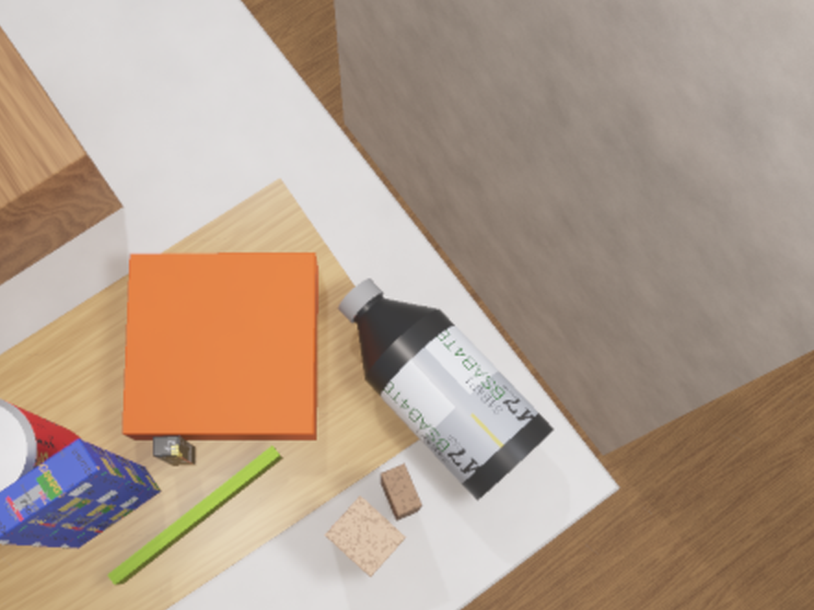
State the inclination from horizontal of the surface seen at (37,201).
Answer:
Around 90 degrees
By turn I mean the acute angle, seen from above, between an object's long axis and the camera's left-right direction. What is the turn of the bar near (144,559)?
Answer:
Around 39 degrees
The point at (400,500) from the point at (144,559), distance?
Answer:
Around 18 centimeters
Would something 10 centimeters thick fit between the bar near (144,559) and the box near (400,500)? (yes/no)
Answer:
No
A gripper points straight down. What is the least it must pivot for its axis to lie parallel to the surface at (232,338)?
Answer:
Around 90 degrees
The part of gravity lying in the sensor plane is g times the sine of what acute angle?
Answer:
Around 15 degrees
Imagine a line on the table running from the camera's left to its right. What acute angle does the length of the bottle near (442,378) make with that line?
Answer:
Around 47 degrees
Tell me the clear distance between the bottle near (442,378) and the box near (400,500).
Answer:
Around 2 centimeters
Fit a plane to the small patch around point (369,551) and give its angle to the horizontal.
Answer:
Around 0 degrees
